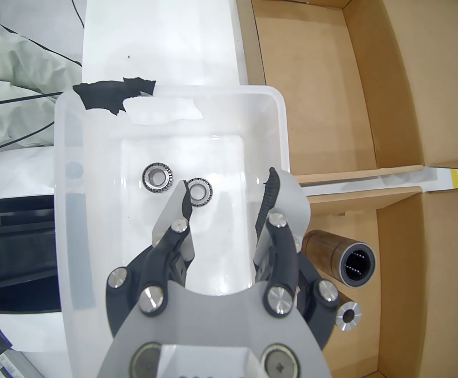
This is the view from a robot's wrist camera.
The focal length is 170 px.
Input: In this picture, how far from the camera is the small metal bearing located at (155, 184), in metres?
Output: Around 0.220 m.
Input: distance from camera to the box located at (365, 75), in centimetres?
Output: Around 25.9 cm.
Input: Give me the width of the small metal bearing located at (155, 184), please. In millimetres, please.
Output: Around 37 mm.
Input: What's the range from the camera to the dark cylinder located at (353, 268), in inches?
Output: Around 7.5 in.
